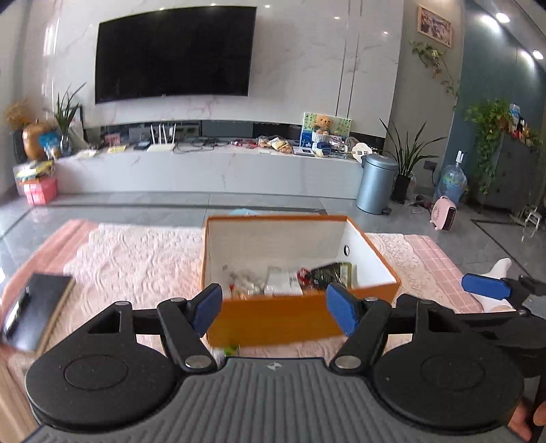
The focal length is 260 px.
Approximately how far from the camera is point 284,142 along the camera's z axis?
1.80m

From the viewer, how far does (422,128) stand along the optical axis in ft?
6.28

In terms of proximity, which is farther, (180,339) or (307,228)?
(307,228)

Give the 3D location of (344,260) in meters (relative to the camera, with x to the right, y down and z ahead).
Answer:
(0.151, 0.070, 0.538)

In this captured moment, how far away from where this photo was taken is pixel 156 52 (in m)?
1.30

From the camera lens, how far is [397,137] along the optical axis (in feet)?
6.42

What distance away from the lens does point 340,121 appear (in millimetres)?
1820

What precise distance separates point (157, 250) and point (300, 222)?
323 millimetres

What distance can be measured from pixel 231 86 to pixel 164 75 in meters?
0.49

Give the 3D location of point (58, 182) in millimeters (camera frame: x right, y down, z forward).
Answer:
(-1739, -372, 1467)

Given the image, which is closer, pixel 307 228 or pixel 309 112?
pixel 307 228

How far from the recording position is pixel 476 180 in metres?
2.12

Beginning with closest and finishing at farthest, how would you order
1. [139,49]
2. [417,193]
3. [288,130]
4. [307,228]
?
1. [307,228]
2. [139,49]
3. [288,130]
4. [417,193]

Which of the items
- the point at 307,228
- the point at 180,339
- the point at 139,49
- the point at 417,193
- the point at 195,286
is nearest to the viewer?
the point at 180,339

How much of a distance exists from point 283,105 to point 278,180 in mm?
573

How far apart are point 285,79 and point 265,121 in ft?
1.18

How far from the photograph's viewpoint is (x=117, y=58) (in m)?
1.25

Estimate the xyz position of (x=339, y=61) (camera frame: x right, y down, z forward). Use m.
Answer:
(0.478, -1.254, 1.567)

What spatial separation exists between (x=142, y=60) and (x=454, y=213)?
98.61 inches

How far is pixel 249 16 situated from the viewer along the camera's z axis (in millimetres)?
1245

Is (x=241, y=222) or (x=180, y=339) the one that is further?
(x=241, y=222)

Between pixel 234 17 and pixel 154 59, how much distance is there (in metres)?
0.61

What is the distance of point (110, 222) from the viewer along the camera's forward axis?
1.32 m
